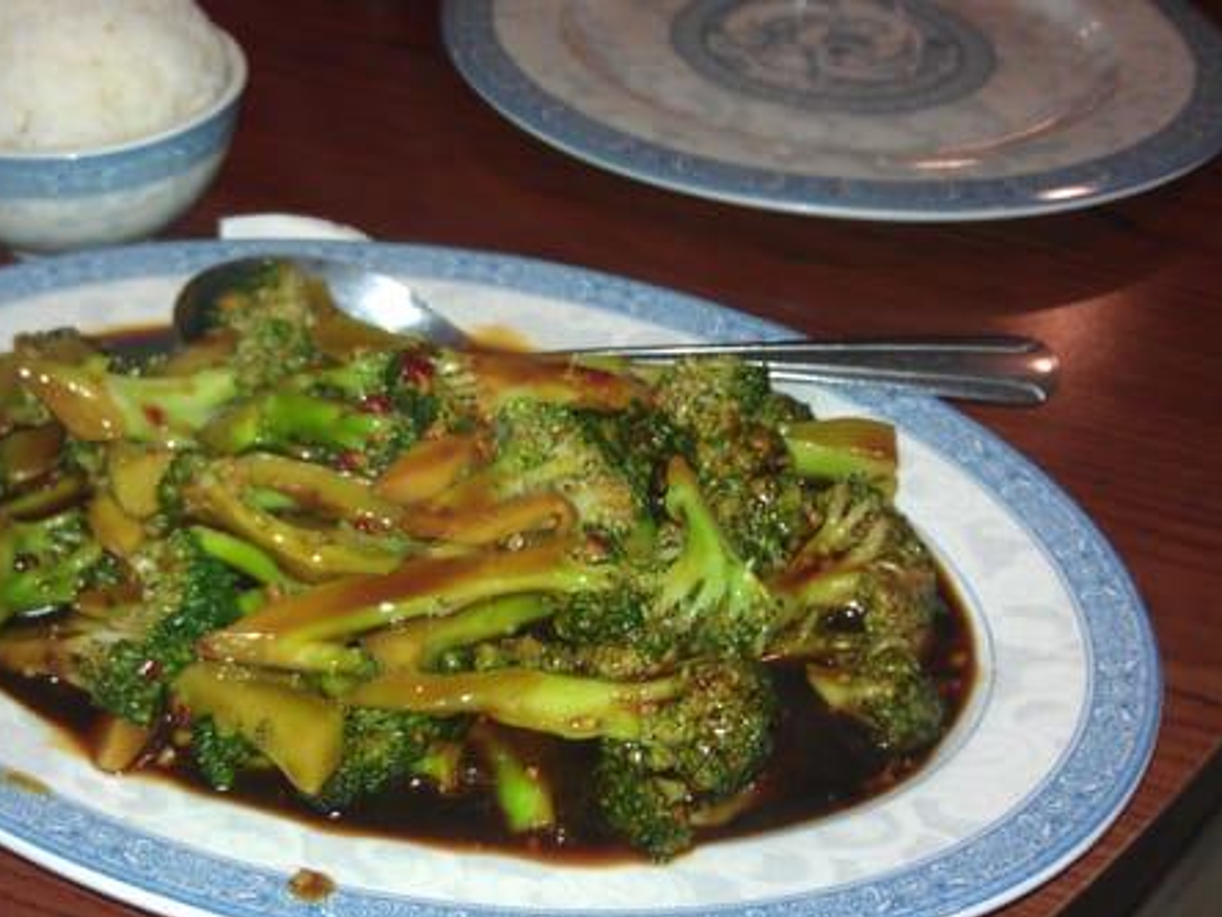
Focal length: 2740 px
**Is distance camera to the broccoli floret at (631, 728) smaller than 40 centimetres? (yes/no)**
no

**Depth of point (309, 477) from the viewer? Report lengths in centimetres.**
65.8 centimetres

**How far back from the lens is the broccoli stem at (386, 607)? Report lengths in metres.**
0.628 metres

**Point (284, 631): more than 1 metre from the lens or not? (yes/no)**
no

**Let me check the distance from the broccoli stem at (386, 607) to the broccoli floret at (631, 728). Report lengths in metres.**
0.063 metres

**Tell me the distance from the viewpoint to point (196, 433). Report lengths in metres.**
0.680 metres

